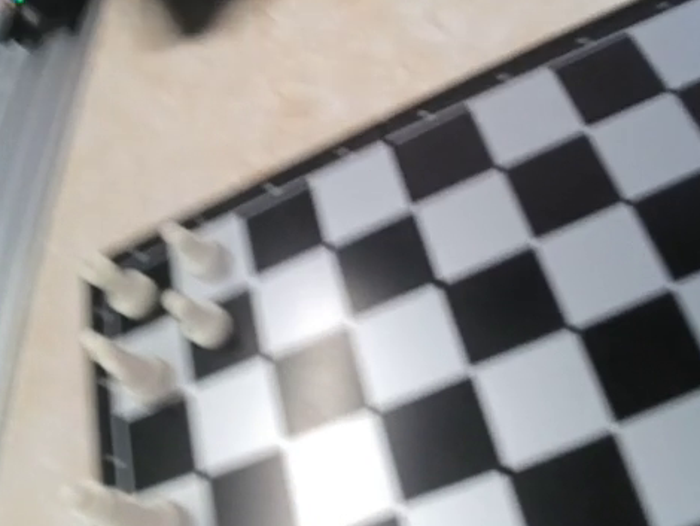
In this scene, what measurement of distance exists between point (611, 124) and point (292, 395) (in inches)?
5.40

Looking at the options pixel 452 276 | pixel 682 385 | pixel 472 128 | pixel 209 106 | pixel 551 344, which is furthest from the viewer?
pixel 209 106

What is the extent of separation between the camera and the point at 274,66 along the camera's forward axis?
346mm

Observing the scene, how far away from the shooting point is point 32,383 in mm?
320

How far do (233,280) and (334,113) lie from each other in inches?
3.46

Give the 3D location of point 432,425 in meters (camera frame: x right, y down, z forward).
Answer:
(0.024, 0.048, 0.221)

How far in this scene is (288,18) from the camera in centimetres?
35.9

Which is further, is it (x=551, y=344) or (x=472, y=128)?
(x=472, y=128)

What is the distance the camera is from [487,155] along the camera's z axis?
0.26m

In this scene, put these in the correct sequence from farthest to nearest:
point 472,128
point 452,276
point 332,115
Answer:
point 332,115, point 472,128, point 452,276

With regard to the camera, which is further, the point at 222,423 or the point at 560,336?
the point at 222,423

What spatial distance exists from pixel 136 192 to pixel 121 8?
0.15 meters

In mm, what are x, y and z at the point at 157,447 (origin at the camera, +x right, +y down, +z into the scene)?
(-67, 65, 256)

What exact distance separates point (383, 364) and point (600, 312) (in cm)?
6.8

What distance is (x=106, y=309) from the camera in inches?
11.71

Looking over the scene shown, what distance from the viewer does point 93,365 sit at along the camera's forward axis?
287mm

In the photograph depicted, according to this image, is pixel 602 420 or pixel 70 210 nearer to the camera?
pixel 602 420

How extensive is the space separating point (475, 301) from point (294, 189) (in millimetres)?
88

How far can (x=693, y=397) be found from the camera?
7.62 inches

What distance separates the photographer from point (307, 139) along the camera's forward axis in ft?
1.04

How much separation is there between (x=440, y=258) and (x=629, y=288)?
0.06m

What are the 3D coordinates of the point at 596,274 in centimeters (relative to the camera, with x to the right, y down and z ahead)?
(7.3, 0.4, 22.1)

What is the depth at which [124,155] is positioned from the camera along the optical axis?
36.3cm
